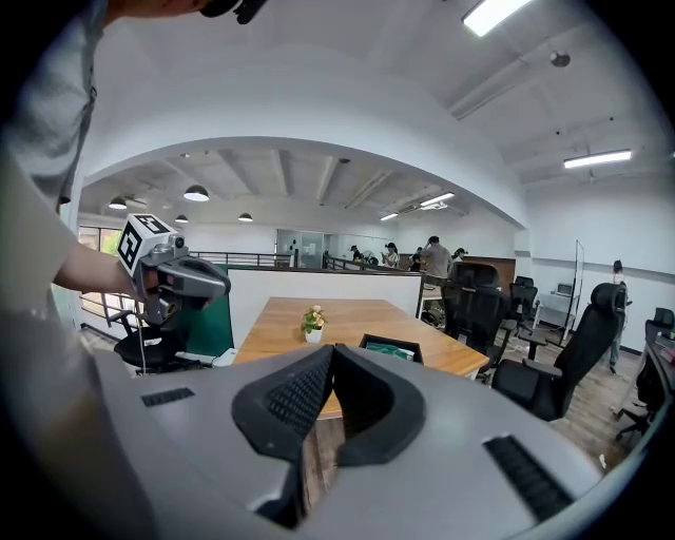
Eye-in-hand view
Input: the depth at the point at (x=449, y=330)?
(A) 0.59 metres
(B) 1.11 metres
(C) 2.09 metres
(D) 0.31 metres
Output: B
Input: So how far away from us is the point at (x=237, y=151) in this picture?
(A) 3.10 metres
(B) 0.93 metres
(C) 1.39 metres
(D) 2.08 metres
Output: A
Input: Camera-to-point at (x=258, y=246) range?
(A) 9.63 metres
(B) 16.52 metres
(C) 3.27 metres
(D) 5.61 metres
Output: D
